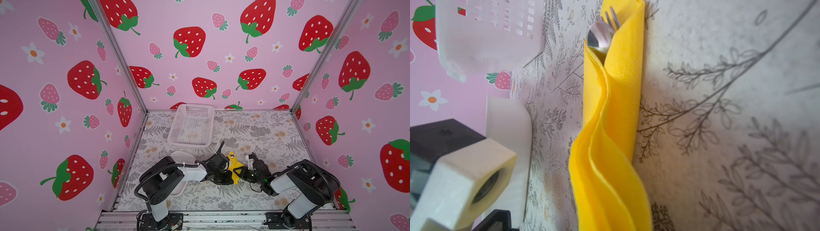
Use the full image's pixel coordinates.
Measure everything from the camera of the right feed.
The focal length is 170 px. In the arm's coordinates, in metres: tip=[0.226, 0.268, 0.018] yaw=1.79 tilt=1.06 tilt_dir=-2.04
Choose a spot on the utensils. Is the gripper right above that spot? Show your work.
Utensils: pixel (601, 34)
Spot straight below the gripper: (623, 201)
Gap right in the picture ≈ 0.004 m
Gap up in the picture ≈ 0.091 m
Picture right, in the arm's axes = (cos(yaw), sin(yaw)) = (cos(1.79), sin(1.79)) = (-0.217, 0.976)
Picture up, in the arm's axes = (-sin(yaw), cos(yaw)) = (-0.976, -0.217)
Move = gap right × picture right + gap up × picture up = 0.004 × (-0.217, 0.976) + 0.091 × (-0.976, -0.217) = (-0.090, -0.016) m
Goal = tip + move = (0.226, 0.268) + (-0.090, -0.016) = (0.136, 0.252) m
Distance to move = √((-0.090)² + (-0.016)²) = 0.091 m
Lined up (within 0.02 m)? 0.091 ≥ 0.02, so no
